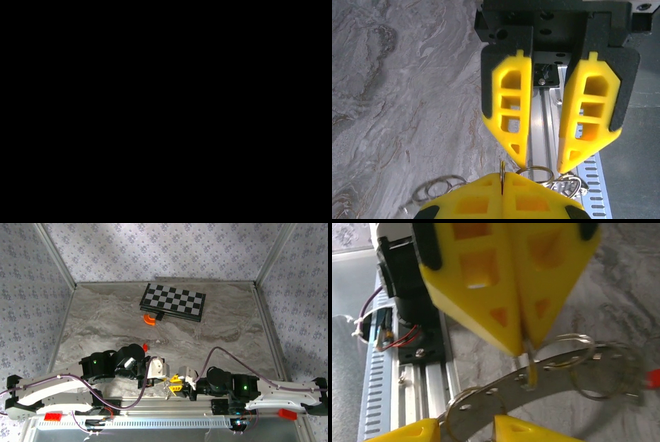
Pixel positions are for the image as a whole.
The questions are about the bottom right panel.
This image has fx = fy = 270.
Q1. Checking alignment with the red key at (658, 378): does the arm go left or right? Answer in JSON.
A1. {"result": "right"}

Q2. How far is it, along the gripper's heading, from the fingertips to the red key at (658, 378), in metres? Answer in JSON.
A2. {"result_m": 0.210}

